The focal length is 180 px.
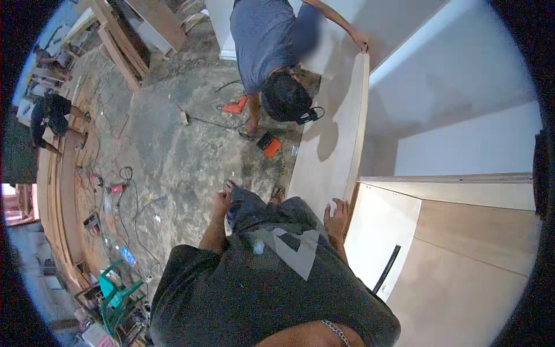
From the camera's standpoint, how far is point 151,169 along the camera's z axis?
1368 millimetres

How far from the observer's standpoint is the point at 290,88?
67.7cm

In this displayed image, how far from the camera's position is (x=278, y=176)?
1434 millimetres

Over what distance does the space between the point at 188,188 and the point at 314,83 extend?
1435 millimetres

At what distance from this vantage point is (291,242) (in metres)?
0.347

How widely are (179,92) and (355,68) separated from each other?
58.74 inches

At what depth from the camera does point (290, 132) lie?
1434mm

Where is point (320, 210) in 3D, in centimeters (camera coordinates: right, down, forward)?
(20.0, 15.4, 75.8)

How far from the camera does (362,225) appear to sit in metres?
0.686

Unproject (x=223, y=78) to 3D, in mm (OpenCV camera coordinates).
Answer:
(-478, -884, 1410)

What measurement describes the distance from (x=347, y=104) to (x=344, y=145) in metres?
0.231

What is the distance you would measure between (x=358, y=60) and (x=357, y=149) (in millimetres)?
485

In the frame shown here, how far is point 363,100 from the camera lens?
2.040 feet

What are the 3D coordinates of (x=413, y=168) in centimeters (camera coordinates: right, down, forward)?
(111.1, -5.2, 112.2)

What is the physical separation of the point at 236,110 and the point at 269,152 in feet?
1.516

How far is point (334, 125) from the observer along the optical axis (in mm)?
874

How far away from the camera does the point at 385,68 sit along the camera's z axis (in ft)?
1.795
